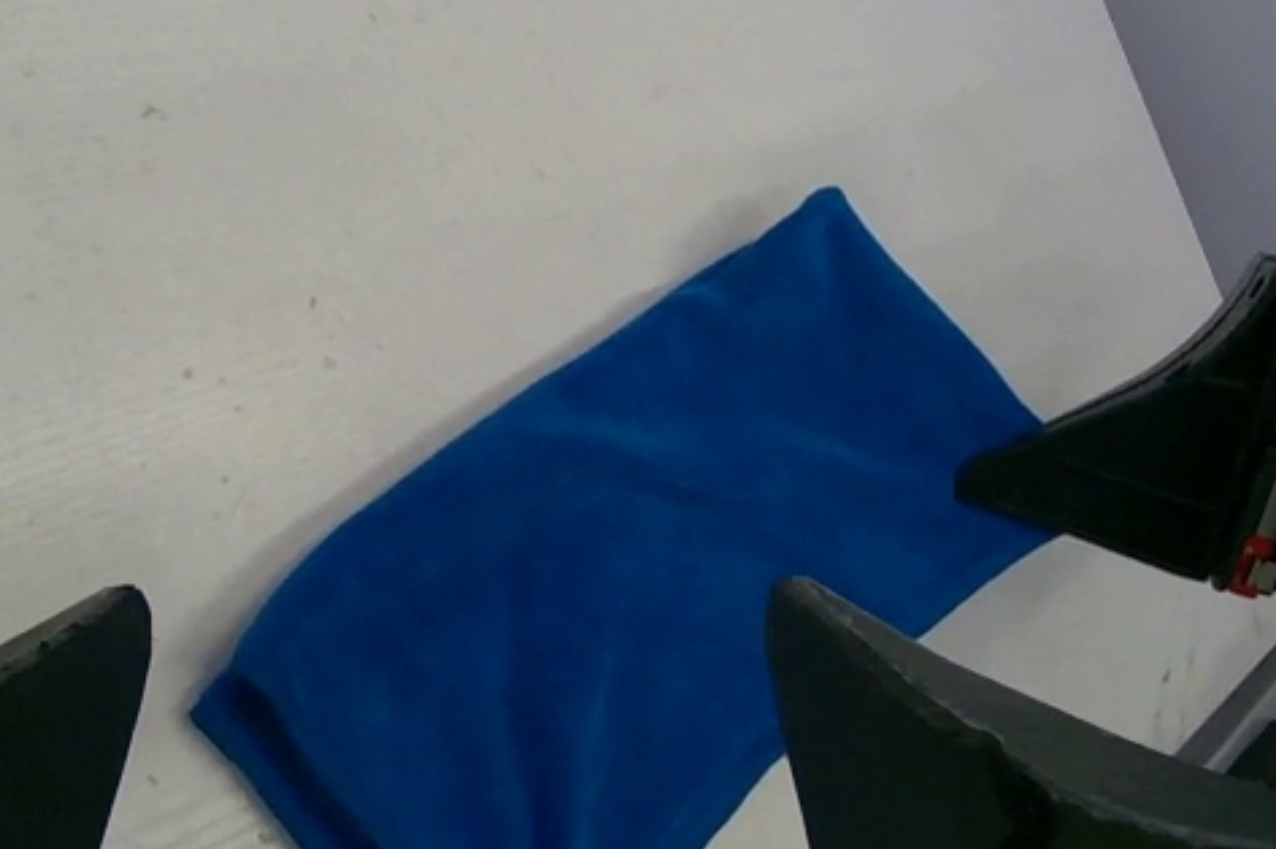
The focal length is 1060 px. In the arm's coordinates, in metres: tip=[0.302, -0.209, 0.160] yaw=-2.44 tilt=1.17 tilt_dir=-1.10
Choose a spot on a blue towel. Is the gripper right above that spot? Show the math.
Blue towel: pixel (633, 661)
Going straight down, the gripper lands at: (199, 651)
Gap right in the image: about 0.134 m
Gap up in the image: about 0.001 m
Image right, in the arm's axes = (cos(yaw), sin(yaw)) = (cos(-2.44), sin(-2.44)) = (-0.764, -0.645)
Image up, in the arm's axes = (-sin(yaw), cos(yaw)) = (0.645, -0.764)
Move = gap right * image right + gap up * image up = 0.134 * (-0.764, -0.645) + 0.001 * (0.645, -0.764) = (-0.102, -0.087) m
Target = tip + move = (0.302, -0.209) + (-0.102, -0.087) = (0.200, -0.296) m
Distance to move = sqrt((-0.102)^2 + (-0.087)^2) = 0.134 m
Lined up (within 0.02 m)? 0.134 >= 0.02, so no
